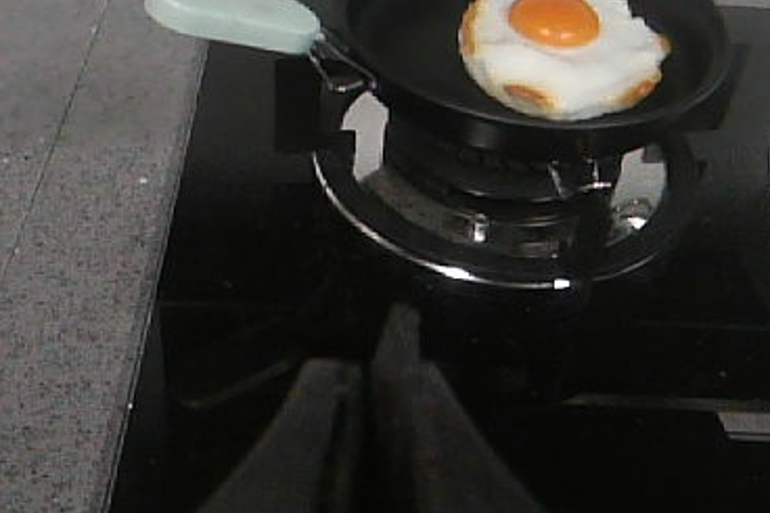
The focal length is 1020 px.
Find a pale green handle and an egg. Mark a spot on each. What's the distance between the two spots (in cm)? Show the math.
Pale green handle: at (204, 7), depth ≈ 35.8 cm
Egg: at (561, 53), depth ≈ 43.0 cm
Difference in the image plane ≈ 13.8 cm
Depth difference = 43.0 − 35.8 = 7.2 cm
Straight-line distance = √(difference in the image plane² + depth difference²) = √(13.8² + 7.2²) = 15.6 cm
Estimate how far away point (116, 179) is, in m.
0.46
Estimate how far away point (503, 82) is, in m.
0.41
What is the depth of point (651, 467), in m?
0.36
